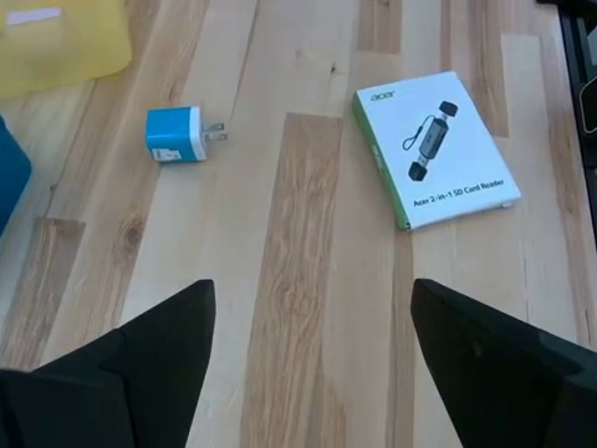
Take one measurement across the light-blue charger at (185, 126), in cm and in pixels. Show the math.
Physical span ≈ 3.8 cm
Edges: (184, 107), (187, 161)
Span in the image = sqrt((187 - 184)^2 + (161 - 107)^2) = 54 px
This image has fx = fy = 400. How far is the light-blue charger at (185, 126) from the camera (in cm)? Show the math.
Distance from the camera = focal length * physical span / span in the image = 400 * 3.8 / 54 = 28.1 cm
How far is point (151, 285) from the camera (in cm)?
27.7
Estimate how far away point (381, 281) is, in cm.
27.8
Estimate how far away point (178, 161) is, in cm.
30.8
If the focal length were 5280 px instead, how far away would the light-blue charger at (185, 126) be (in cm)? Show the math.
Distance from the camera = focal length * physical span / span in the image = 5280 * 3.8 / 54 = 371.6 cm
